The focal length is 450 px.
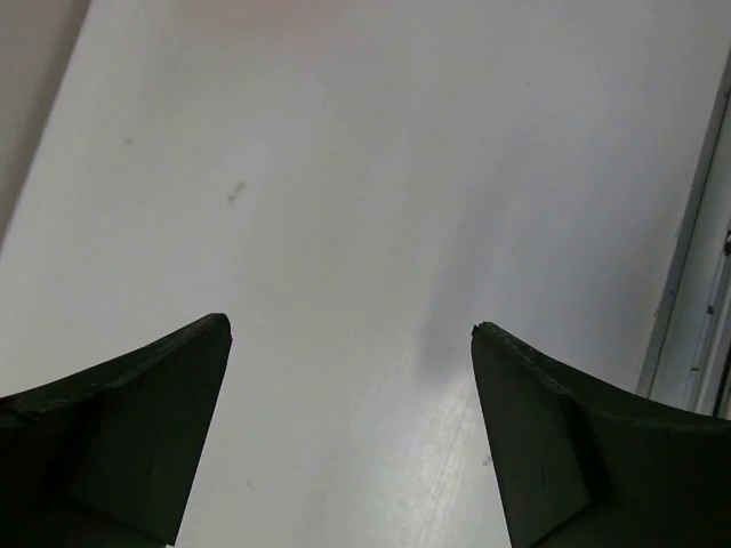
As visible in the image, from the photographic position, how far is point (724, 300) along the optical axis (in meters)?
0.312

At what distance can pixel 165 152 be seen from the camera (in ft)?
1.613

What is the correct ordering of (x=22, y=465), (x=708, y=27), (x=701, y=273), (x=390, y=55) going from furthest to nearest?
(x=390, y=55), (x=708, y=27), (x=701, y=273), (x=22, y=465)

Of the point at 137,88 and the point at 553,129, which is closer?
the point at 553,129

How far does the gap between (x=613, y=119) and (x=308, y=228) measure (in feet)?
0.887

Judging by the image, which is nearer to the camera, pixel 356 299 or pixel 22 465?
pixel 22 465

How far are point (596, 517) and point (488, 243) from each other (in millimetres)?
311

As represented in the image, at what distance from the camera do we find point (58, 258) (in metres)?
0.517

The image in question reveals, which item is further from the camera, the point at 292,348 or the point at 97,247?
the point at 97,247

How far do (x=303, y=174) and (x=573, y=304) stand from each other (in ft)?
0.871

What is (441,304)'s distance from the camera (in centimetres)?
37.1

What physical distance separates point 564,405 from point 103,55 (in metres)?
0.660

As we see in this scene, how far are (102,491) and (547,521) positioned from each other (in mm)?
84

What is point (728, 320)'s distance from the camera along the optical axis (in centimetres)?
30.9

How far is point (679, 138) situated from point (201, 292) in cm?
43.3

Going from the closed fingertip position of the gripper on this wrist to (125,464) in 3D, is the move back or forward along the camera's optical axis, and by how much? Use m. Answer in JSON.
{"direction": "back", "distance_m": 0.061}

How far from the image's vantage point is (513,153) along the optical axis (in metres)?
0.371

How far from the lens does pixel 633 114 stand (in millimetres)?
347

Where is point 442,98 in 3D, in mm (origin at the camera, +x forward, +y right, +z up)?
(398, 69, 160)

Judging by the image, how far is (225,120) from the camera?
47.1 centimetres

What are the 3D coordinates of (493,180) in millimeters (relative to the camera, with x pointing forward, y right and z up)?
(373, 107, 81)

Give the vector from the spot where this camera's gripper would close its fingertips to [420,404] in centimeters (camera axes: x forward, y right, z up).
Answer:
(21.4, 5.1, -8.6)

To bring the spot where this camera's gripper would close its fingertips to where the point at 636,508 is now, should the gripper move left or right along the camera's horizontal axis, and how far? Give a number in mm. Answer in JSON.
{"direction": "right", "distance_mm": 44}

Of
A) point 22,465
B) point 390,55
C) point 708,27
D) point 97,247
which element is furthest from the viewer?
point 97,247

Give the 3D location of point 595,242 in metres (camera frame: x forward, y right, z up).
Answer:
(0.342, 0.176, 0.027)

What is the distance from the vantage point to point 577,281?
342 mm

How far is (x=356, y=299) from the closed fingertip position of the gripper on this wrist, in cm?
24.5
